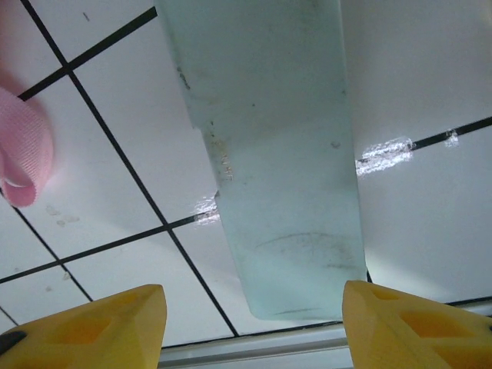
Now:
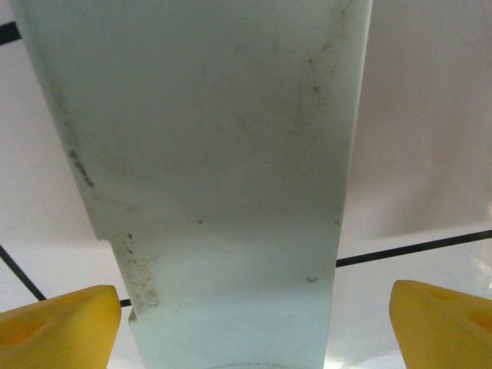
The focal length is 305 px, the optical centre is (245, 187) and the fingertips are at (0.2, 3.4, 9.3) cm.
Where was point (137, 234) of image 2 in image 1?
[216, 120]
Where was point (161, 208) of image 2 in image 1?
[229, 98]
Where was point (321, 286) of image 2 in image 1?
[343, 150]
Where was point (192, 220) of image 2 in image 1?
[248, 104]
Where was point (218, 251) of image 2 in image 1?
[267, 126]
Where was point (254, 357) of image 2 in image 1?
[305, 227]
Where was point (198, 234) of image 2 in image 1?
[253, 115]
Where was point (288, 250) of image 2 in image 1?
[313, 119]
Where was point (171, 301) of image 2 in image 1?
[240, 175]
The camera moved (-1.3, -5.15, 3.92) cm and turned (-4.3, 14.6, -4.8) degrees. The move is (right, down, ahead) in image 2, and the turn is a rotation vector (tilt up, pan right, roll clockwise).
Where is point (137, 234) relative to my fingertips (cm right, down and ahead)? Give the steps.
Same point in image 1: (216, 120)
Lens distortion: small
Corrected for the turn = (216, 120) rotated by (4.3, -14.6, 4.8) degrees = (140, 85)
Parallax in y = 85 − 234 = -149 px
Pixels from centre = 85 − 187 = -102 px
Depth = (focal length × move down − pixels from centre × move ahead) ÷ parallax = (305 × (-5.15) − (-102) × 3.92) ÷ (-149) = (-1570.75 − (-399.84)) ÷ (-149) = -1170.91 ÷ (-149) = 7.9 cm
Right of the camera = (x − centre x) × depth ÷ focal length = (137 − 245) × 7.9 ÷ 305 = -2.8 cm
Down from the camera = (y − centre y) × depth ÷ focal length = (234 − 187) × 7.9 ÷ 305 = 1.2 cm
Offset = (right, down, depth) − fingertips = (-2.8, 1.2, 7.9) − (0.2, 3.4, 9.3) = (-3.0, -2.2, -1.4) cm
Is that point where the fingertips would close? no
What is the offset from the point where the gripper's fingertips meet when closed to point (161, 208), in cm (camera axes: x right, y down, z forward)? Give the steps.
Same point in image 1: (229, 98)
Lens distortion: small
Corrected for the turn = (229, 98) rotated by (4.3, -14.6, 4.8) degrees = (156, 63)
Parallax in y = 63 − 208 = -145 px
Pixels from centre = 63 − 187 = -124 px
Depth = (focal length × move down − pixels from centre × move ahead) ÷ parallax = (305 × (-5.15) − (-124) × 3.92) ÷ (-145) = (-1570.75 − (-486.08)) ÷ (-145) = -1084.67 ÷ (-145) = 7.5 cm
Right of the camera = (x − centre x) × depth ÷ focal length = (161 − 245) × 7.5 ÷ 305 = -2.1 cm
Down from the camera = (y − centre y) × depth ÷ focal length = (208 − 187) × 7.5 ÷ 305 = 0.5 cm
Offset = (right, down, depth) − fingertips = (-2.1, 0.5, 7.5) − (0.2, 3.4, 9.3) = (-2.3, -2.9, -1.8) cm
Is that point where the fingertips would close? no
